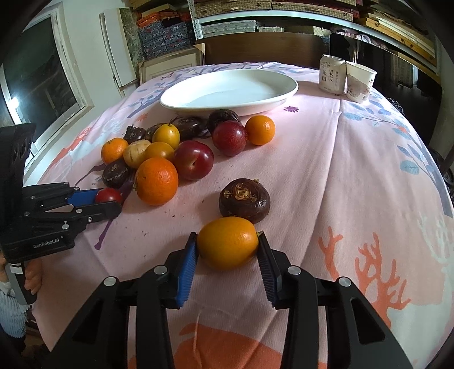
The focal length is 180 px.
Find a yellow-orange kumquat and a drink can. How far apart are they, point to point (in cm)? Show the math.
Yellow-orange kumquat: at (227, 246), depth: about 10.1 cm
Drink can: at (331, 75), depth: about 26.1 cm
Gap in the image plane: about 36.2 cm
Depth gap = 26.1 - 10.1 = 16.0 cm
Distance = sqrt(gap in the image plane^2 + depth gap^2) = sqrt(36.2^2 + 16.0^2) = 39.6 cm
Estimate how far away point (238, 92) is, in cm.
30.4
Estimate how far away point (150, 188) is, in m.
0.139
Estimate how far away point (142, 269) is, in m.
0.121
